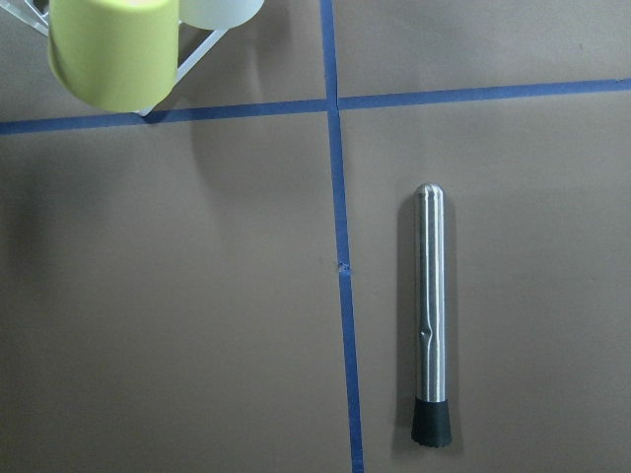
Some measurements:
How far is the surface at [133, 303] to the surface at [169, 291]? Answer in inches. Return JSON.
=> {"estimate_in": 1.2}
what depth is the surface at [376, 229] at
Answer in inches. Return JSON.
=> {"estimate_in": 14.9}
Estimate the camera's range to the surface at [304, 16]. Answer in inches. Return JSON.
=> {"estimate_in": 14.5}
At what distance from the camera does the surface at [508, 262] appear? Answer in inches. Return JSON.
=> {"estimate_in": 15.0}
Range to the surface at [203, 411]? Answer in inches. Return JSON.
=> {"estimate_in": 15.1}
